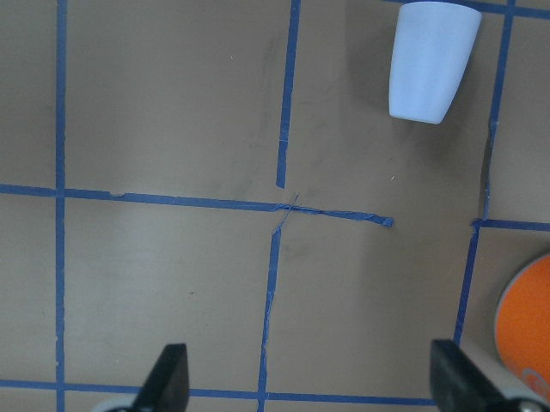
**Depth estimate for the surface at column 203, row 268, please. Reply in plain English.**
The surface at column 203, row 268 is at a depth of 46.6 cm.

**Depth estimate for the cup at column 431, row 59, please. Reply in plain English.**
The cup at column 431, row 59 is at a depth of 37.6 cm.

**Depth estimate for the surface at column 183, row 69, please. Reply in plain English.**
The surface at column 183, row 69 is at a depth of 42.8 cm.

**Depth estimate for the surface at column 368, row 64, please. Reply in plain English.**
The surface at column 368, row 64 is at a depth of 43.8 cm.

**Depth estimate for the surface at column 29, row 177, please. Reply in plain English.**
The surface at column 29, row 177 is at a depth of 43.9 cm.

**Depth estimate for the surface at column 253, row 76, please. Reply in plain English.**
The surface at column 253, row 76 is at a depth of 43.3 cm.

